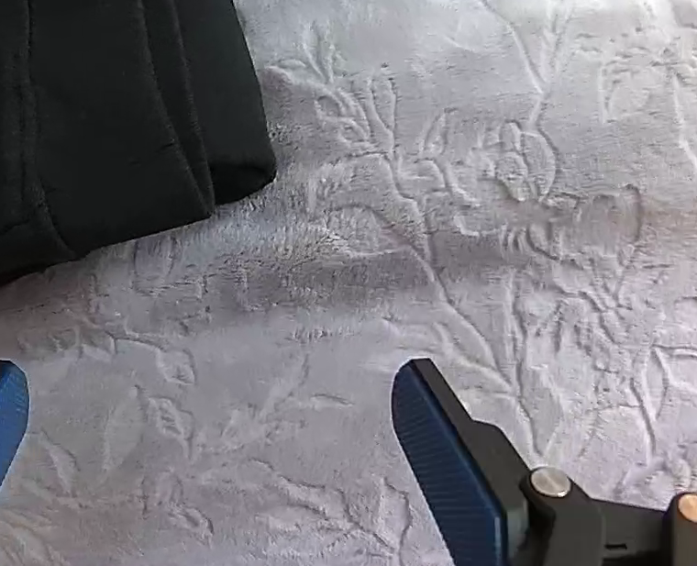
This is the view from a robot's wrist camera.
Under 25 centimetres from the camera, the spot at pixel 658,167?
Yes.

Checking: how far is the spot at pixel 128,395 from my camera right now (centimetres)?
Depth: 19.5 centimetres.

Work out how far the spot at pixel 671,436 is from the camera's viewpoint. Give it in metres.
Roughly 0.203 metres from the viewpoint.

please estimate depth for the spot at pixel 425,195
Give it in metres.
0.195 metres.

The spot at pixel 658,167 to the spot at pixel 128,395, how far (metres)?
Around 0.222 metres.

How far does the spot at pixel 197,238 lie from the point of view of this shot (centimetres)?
19.8 centimetres or so.

